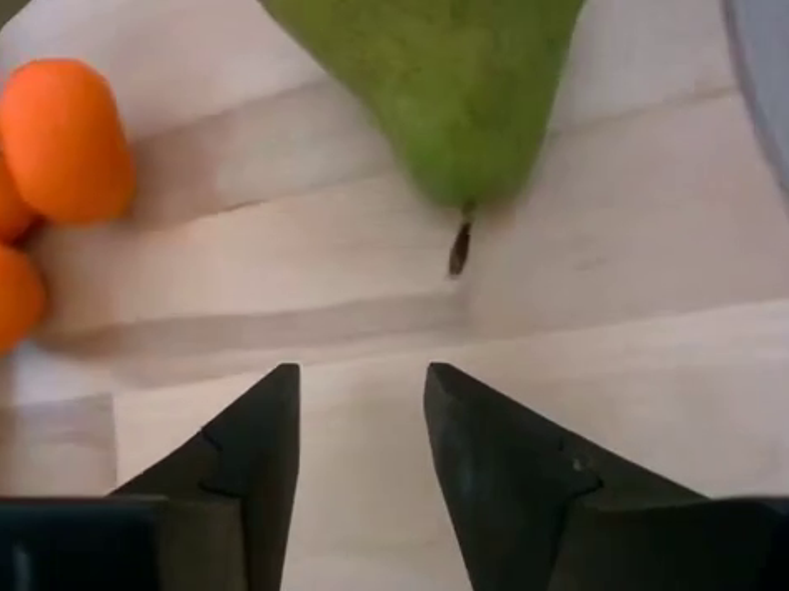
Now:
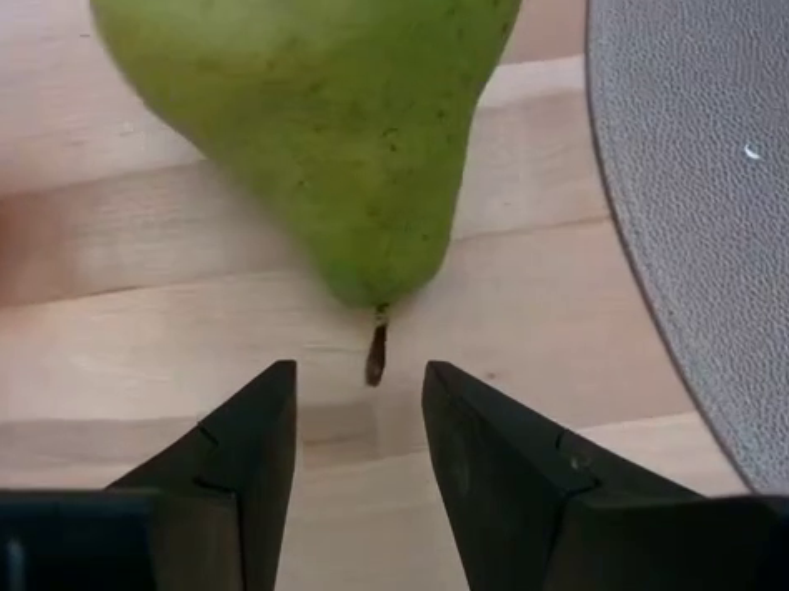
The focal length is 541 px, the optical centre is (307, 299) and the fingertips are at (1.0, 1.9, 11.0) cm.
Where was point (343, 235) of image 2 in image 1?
[440, 136]
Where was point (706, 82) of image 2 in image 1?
out of view
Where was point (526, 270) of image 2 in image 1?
[639, 154]
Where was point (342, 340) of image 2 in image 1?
[433, 237]
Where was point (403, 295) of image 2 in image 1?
[493, 192]
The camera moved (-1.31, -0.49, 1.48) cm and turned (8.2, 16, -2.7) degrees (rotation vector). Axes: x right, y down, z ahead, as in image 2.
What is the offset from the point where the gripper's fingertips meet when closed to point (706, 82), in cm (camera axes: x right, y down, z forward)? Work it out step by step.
In image 1: out of view, so can't triangulate
Depth ≈ 15.1 cm
Right of the camera ≈ 11.3 cm
Down from the camera ≈ -6.2 cm
Offset = (right, down, depth) - fingertips = (11.3, -6.2, 15.1) - (1.0, 1.9, 11.0) = (10.3, -8.1, 4.1) cm
Between the fingers? no
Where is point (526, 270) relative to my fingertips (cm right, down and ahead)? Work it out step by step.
In image 1: (639, 154)
Lens distortion: small
With the camera's turn undone = (639, 154) rotated by (-8.2, -16, 2.7) degrees = (456, 257)
Disparity in x = 456 - 526 = -70 px
Pixels from centre = 456 - 307 = 149 px
Depth = (focal length * move right - pixels from centre * move ahead) / disparity = (541 * (-1.31) - 149 * 1.48) / (-70) = (-708.71 - 220.52) / (-70) = -929.23 / (-70) = 13.3 cm
Right of the camera = (x - centre x) * depth / focal length = (526 - 307) * 13.3 / 541 = 5.4 cm
Down from the camera = (y - centre y) * depth / focal length = (270 - 299) * 13.3 / 541 = -0.7 cm
Offset = (right, down, depth) - fingertips = (5.4, -0.7, 13.3) - (1.0, 1.9, 11.0) = (4.4, -2.6, 2.3) cm
Between the fingers? no
